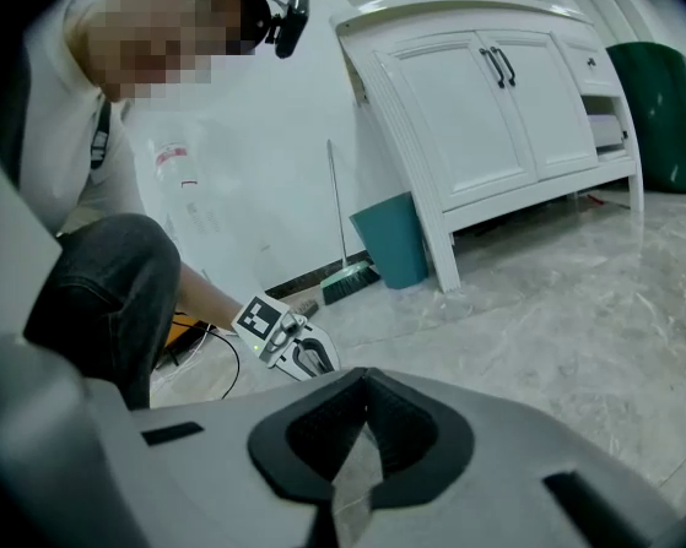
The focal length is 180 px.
Find the distance between the blue bin at pixel (394, 238) and the camera. Tell me briefly.
Somewhere near 54.4 centimetres.
Checking: how far is pixel (410, 221) from my camera right now? Tell me briefly.
53.5 centimetres from the camera.
which one is more distant pixel (485, 318) or pixel (300, 204)
Tell me briefly.
Pixel (300, 204) is the more distant one.
how far the blue bin at pixel (394, 238) from pixel (336, 173)
Tell me briefly.
56.3 centimetres
Pixel (350, 119) vs pixel (415, 123), which is nearer the lens? Tell me briefly.
Pixel (415, 123) is closer.
